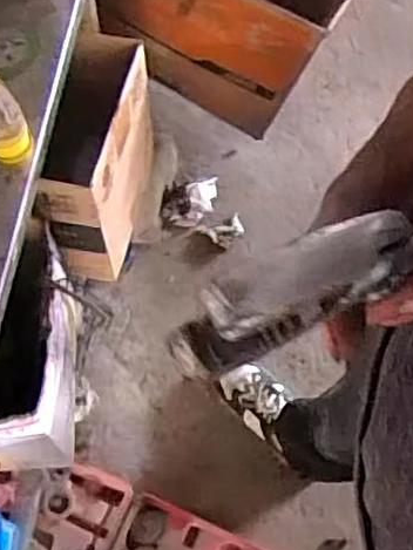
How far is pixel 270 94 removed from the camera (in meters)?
1.24

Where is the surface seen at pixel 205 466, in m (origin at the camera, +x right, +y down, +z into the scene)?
(-0.001, 0.324, 1.215)

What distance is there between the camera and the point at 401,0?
5.293 ft

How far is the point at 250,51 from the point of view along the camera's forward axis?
117.5cm

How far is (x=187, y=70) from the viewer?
4.095 feet

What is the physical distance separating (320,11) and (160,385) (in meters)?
0.74

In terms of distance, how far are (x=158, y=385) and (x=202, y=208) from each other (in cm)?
34.5

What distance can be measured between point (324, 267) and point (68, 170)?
0.52m

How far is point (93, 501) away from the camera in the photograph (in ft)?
3.73

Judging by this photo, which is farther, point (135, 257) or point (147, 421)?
point (135, 257)

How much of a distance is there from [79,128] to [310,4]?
50.8 cm

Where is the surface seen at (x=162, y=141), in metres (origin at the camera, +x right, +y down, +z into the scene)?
(-0.086, -0.260, 1.406)

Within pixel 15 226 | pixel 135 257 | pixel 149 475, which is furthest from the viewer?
pixel 135 257

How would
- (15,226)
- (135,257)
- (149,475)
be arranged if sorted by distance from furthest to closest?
(135,257) → (149,475) → (15,226)

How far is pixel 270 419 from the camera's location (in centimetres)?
117.0

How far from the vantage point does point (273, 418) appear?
1.17 m

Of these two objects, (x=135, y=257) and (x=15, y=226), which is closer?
(x=15, y=226)

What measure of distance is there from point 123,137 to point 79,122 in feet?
0.35

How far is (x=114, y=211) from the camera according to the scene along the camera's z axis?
3.332ft

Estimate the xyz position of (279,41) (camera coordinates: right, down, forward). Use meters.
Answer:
(0.117, -0.371, 1.148)

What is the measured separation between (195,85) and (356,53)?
1.527 feet

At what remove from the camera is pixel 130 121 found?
3.334 ft

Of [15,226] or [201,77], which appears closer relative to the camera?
[15,226]
